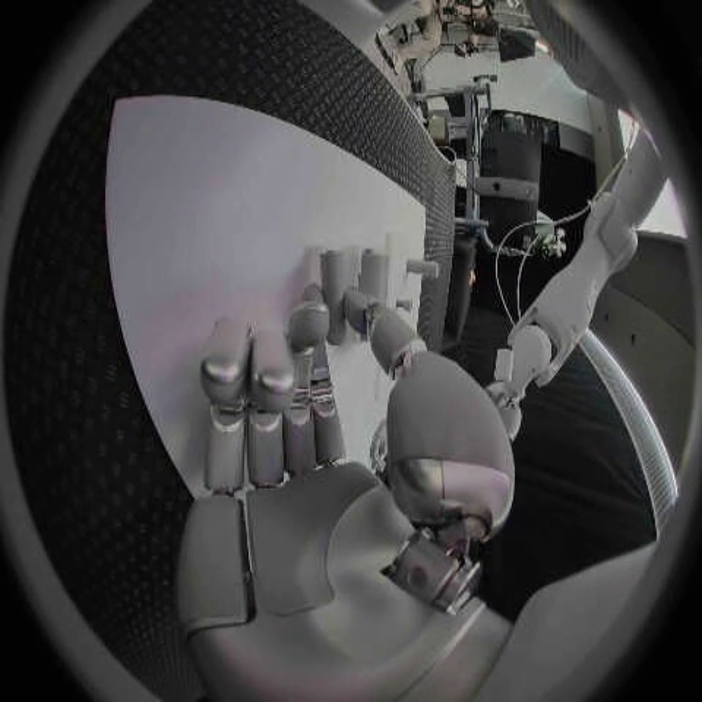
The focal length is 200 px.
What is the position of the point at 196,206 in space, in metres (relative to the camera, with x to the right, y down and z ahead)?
(-0.070, -0.054, 0.067)

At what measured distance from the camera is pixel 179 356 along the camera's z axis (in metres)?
0.076

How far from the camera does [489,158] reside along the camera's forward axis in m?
0.693

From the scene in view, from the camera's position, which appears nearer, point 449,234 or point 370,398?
point 370,398

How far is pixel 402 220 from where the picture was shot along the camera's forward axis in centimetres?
22.8

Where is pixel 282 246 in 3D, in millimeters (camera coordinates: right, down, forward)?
(-39, -51, 111)

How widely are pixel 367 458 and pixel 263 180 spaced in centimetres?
31.1

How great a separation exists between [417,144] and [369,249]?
0.240 m

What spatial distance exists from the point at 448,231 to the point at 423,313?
26.5 cm

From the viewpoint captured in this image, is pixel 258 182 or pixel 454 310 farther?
pixel 454 310

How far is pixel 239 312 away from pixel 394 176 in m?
0.222

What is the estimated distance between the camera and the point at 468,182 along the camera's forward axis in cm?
75.2

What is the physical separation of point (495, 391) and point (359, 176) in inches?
14.29

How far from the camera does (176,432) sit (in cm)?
7.8

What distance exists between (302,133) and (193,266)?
0.316 feet

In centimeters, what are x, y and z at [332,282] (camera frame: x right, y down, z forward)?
(-0.9, -3.6, 12.9)

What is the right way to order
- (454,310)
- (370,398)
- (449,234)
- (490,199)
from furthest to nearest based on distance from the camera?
(454,310), (490,199), (449,234), (370,398)

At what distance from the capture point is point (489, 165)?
27.91 inches

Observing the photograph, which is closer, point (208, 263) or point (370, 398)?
point (208, 263)

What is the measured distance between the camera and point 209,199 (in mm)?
71

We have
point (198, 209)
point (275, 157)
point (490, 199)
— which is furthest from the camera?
point (490, 199)

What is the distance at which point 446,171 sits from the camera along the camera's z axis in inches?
15.56

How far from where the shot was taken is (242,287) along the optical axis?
0.317ft
